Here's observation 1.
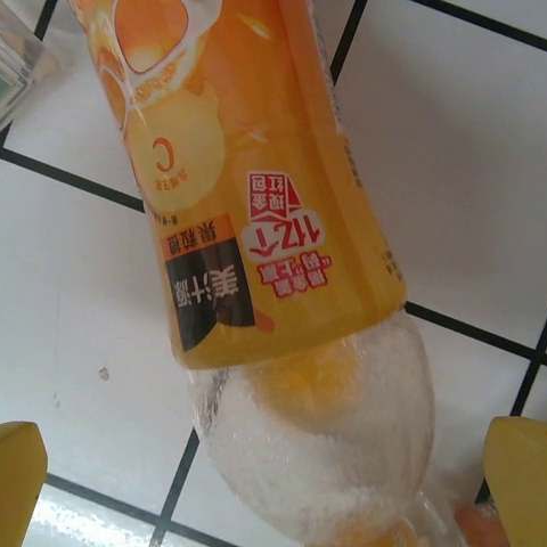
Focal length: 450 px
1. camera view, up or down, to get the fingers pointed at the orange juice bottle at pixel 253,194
up
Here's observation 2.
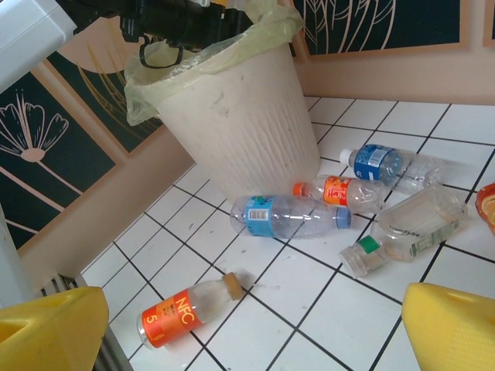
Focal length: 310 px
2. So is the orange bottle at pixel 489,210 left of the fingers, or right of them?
right
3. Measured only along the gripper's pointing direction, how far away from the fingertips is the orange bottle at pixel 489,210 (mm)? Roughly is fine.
239
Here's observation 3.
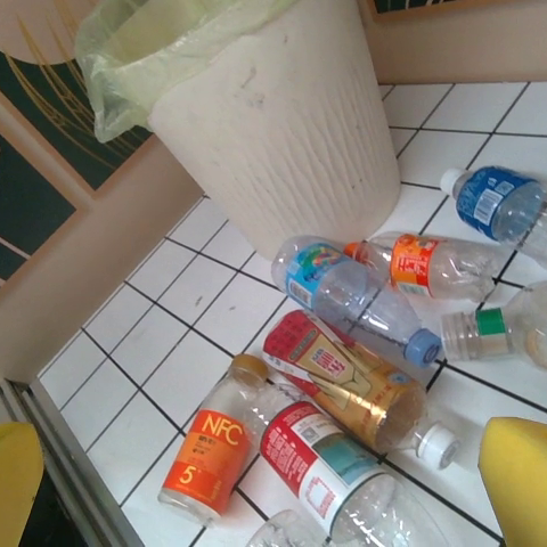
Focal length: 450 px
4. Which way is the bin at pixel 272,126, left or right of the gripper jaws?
right
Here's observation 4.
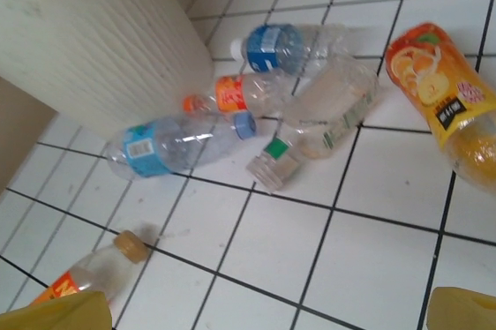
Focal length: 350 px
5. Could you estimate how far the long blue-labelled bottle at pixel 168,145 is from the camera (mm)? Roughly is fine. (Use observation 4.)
415
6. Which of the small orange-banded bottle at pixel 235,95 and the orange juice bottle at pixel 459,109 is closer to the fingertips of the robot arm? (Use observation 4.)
orange juice bottle
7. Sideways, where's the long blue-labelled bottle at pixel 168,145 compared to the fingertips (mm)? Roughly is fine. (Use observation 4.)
left 113
